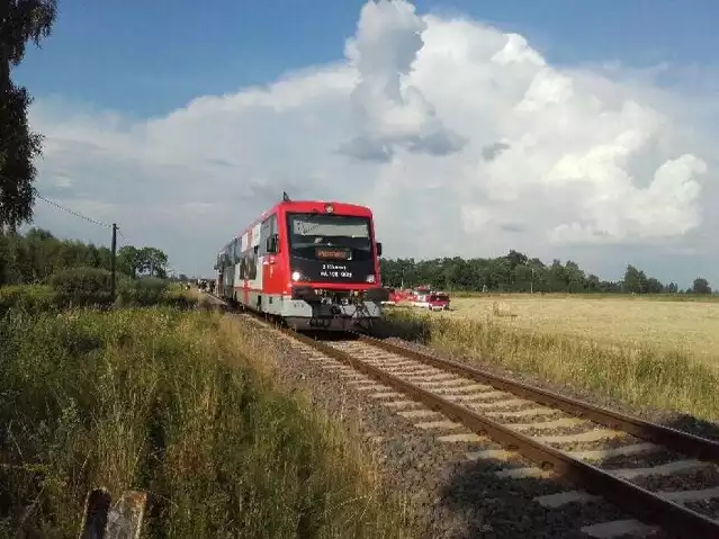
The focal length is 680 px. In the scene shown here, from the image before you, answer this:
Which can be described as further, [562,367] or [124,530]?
[562,367]

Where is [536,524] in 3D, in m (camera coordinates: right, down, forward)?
(1.24, 1.79, 4.75)

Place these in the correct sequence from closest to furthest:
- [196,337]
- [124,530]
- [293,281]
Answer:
1. [124,530]
2. [196,337]
3. [293,281]

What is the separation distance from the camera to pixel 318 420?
694 centimetres

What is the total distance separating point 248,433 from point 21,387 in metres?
2.49

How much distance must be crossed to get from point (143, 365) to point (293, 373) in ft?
10.3

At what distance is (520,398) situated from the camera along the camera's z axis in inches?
372

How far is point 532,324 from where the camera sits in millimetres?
32945

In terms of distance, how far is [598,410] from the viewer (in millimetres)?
7913

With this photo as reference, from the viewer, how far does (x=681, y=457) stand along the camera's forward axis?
21.4 ft

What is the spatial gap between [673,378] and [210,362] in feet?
27.6

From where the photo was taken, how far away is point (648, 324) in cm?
3898

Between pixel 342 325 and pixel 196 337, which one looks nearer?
pixel 196 337

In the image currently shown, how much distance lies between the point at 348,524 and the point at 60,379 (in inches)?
170

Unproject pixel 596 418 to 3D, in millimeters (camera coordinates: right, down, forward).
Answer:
(2772, 1734, 7913)

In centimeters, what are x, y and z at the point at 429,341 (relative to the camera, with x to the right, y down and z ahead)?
(183, 189, 1774)

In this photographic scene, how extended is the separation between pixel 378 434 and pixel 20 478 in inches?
144

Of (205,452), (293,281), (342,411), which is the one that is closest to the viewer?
(205,452)

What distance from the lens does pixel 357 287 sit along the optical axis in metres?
16.7

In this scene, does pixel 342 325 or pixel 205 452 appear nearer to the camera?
pixel 205 452

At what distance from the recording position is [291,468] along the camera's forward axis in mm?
5125

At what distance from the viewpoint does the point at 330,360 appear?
13.4 m

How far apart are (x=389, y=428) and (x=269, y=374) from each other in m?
2.95
